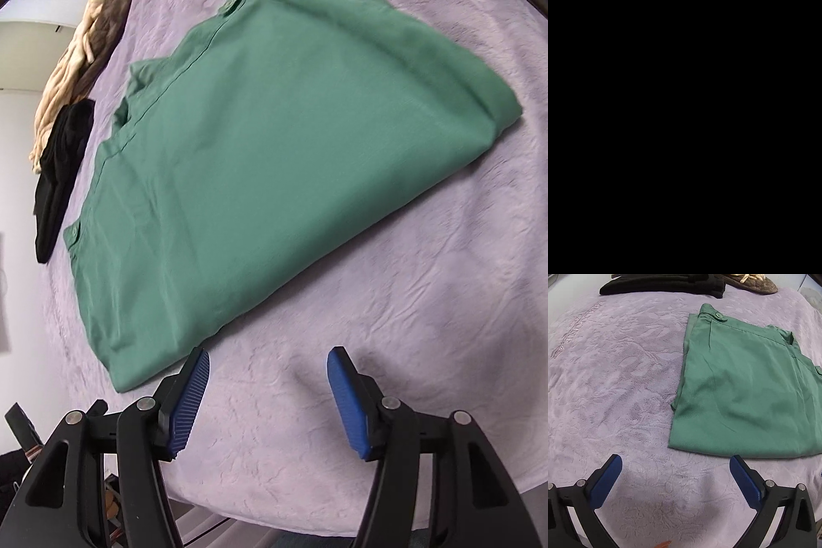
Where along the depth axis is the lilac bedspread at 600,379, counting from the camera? 0.27 meters
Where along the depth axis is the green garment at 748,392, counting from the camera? 0.27 meters
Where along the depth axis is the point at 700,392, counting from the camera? 0.25 meters
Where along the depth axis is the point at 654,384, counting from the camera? 0.28 meters
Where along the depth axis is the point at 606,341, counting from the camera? 0.27 meters
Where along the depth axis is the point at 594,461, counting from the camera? 0.21 meters
